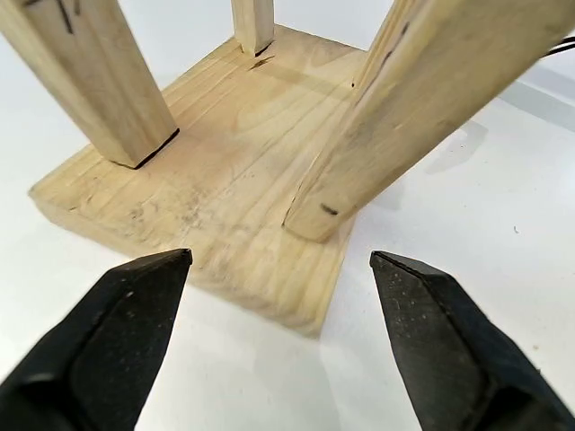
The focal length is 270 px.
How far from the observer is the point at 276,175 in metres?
0.16

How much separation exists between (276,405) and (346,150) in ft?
0.35

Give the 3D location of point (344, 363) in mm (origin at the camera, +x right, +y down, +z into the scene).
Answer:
(27, 59, 127)

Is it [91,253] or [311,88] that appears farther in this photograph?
[311,88]

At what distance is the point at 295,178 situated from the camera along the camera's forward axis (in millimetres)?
164

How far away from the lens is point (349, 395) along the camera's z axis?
4.76 inches

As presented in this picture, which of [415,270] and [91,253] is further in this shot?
[91,253]

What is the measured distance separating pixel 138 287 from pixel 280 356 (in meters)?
0.08

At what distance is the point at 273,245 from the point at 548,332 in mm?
156

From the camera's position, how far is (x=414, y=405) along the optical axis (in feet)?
0.23

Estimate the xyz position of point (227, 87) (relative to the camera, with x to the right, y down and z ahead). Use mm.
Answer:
(-45, -113, 208)

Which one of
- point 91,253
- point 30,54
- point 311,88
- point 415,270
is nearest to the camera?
point 415,270

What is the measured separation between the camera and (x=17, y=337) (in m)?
0.12

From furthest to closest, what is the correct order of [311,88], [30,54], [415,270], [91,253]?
[311,88], [91,253], [30,54], [415,270]

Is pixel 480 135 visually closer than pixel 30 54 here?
No

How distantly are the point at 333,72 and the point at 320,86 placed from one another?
27mm

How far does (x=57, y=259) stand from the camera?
0.459ft

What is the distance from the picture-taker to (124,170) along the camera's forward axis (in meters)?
0.15

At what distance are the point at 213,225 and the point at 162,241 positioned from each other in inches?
0.96

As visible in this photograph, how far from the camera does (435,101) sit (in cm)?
6.6

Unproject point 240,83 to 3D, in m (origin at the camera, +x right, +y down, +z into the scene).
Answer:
(-0.037, -0.119, 0.213)

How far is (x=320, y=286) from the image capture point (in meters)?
0.13
